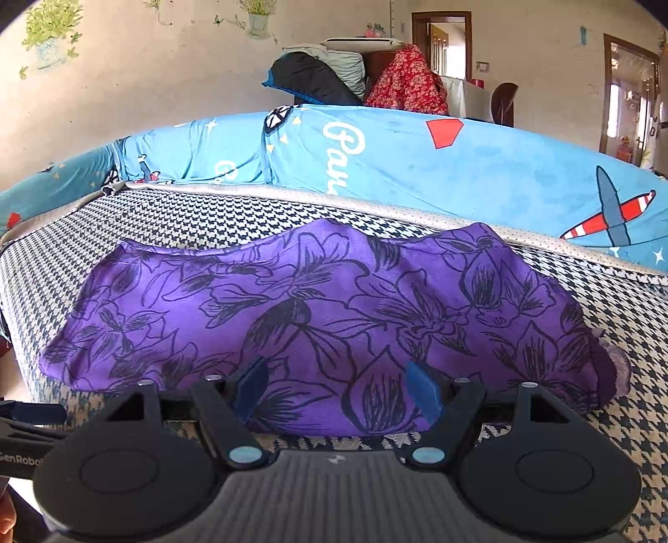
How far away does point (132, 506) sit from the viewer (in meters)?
0.03

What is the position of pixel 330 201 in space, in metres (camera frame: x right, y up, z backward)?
(-0.010, 0.150, -0.513)

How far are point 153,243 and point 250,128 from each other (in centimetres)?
31.6

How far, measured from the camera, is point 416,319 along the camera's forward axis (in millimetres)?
221

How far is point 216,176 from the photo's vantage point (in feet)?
2.16

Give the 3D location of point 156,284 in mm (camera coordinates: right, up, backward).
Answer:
(-203, 7, -310)

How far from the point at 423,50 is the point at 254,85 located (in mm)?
3063

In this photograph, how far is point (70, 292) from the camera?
34.5 cm

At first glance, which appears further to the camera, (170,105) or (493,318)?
(170,105)

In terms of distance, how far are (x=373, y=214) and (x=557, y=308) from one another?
32.4 centimetres

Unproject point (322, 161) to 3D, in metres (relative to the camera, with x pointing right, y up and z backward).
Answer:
(-0.026, 0.234, -0.531)

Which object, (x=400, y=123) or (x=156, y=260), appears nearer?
(x=156, y=260)

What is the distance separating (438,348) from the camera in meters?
0.20

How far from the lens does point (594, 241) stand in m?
0.35

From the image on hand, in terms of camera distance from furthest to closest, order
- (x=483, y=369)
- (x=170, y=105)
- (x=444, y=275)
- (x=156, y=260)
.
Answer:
(x=170, y=105) → (x=156, y=260) → (x=444, y=275) → (x=483, y=369)

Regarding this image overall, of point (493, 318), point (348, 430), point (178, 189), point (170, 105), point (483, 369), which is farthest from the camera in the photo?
point (170, 105)

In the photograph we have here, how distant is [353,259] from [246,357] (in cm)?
12.7

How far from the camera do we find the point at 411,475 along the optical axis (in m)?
0.05

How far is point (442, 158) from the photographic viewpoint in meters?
0.44

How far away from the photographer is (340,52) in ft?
4.04

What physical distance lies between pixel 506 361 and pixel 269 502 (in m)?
0.20

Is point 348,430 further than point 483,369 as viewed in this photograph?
No

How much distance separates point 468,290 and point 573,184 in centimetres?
31.4
